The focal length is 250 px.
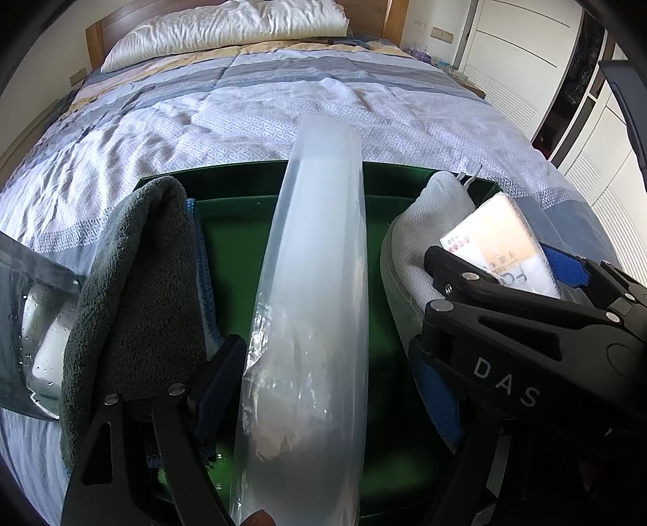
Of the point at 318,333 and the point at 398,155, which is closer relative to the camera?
the point at 318,333

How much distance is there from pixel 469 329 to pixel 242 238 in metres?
0.140

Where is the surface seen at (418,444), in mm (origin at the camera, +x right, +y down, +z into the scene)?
(50, 89, 103)

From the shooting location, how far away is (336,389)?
7.5 centimetres

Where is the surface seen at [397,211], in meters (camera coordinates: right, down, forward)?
(0.056, -0.048, 0.180)

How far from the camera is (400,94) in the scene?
33.5 centimetres

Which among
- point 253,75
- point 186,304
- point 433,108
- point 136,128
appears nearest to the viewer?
point 186,304

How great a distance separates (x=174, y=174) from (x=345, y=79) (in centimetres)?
38.2

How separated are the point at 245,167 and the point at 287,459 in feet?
0.545

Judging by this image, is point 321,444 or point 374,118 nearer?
point 321,444

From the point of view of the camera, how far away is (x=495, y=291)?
75mm

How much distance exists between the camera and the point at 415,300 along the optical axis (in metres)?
0.115

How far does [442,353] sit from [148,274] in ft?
0.386

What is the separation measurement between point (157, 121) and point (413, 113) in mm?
371

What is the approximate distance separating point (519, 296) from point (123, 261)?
0.153 meters

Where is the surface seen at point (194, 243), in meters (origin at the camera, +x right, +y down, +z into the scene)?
(-0.064, -0.016, 0.111)

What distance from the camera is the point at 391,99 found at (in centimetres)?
31.1

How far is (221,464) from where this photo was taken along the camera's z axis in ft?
0.292

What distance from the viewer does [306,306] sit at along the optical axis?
0.290ft

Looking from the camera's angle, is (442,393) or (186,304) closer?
(442,393)

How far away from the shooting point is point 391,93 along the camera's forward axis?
1.071ft

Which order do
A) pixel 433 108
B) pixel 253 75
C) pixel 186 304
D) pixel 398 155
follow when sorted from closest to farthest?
pixel 186 304, pixel 398 155, pixel 433 108, pixel 253 75

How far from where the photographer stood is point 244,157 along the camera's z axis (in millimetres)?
195
